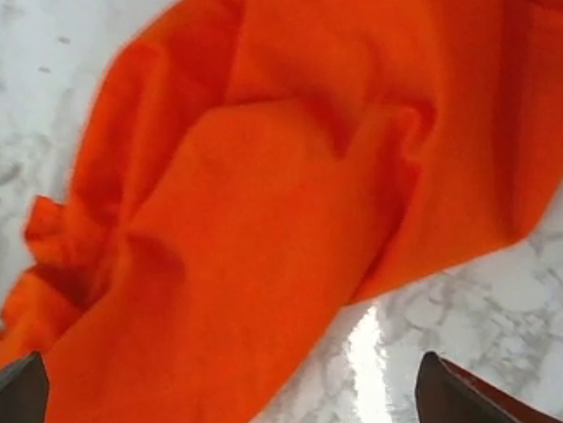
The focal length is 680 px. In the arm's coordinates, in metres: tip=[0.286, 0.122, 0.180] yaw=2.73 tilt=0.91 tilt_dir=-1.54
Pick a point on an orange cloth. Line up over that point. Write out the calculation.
Orange cloth: pixel (361, 111)
Going straight down, the gripper lands at: (422, 303)
Error right in the picture ≈ -0.023 m
Error up in the picture ≈ 0.085 m
Picture right, in the arm's axes = (cos(yaw), sin(yaw)) = (cos(2.73), sin(2.73)) = (-0.916, 0.400)
Picture up, in the arm's axes = (-sin(yaw), cos(yaw)) = (-0.400, -0.916)
Move = error right × picture right + error up × picture up = -0.023 × (-0.916, 0.400) + 0.085 × (-0.400, -0.916) = (-0.013, -0.087) m
Target = tip + move = (0.286, 0.122) + (-0.013, -0.087) = (0.273, 0.035) m
Distance to move = √((-0.013)² + (-0.087)²) = 0.088 m
Lined up before the move (within 0.02 m)? 0.088 ≥ 0.02, so no
